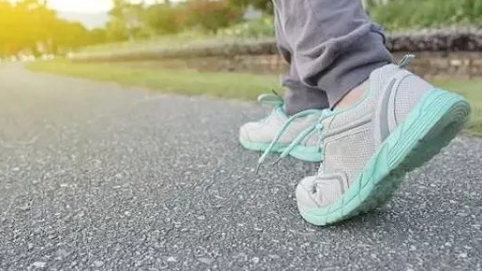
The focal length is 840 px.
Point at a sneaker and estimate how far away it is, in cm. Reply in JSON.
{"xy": [378, 143], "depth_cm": 106.9}
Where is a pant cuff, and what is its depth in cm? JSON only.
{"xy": [355, 66], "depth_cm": 114.0}
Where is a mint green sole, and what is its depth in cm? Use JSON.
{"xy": [399, 156], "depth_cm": 102.9}
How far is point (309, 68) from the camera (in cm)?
118.4
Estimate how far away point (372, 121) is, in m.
1.092
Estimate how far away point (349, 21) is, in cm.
114.3
